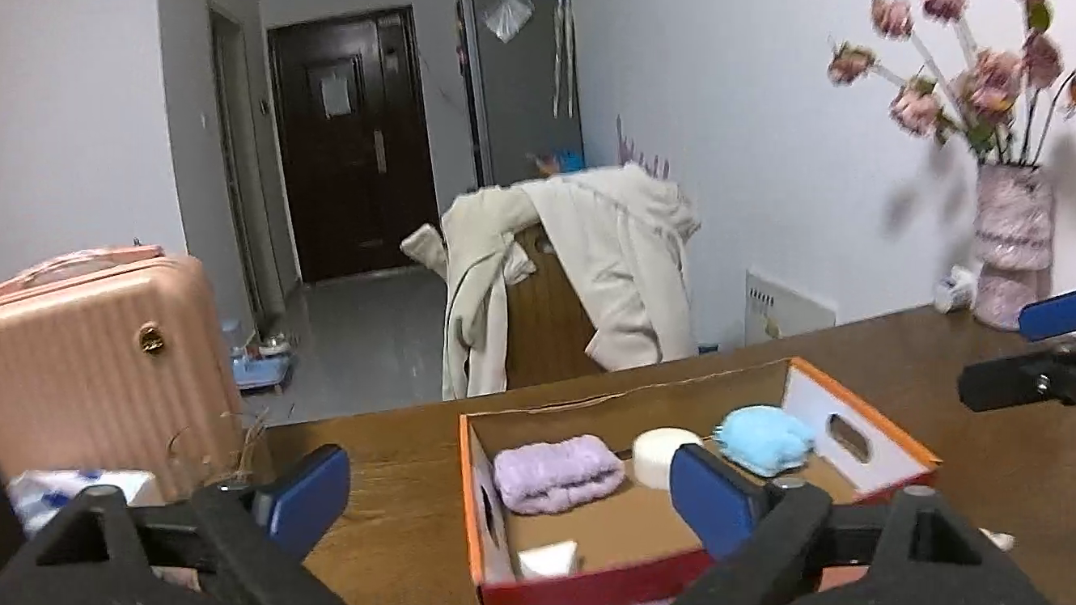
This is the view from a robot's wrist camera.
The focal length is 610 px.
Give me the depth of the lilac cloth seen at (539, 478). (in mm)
478

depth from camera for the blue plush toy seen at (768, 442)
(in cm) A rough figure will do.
48

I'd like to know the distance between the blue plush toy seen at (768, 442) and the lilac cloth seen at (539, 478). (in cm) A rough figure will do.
20

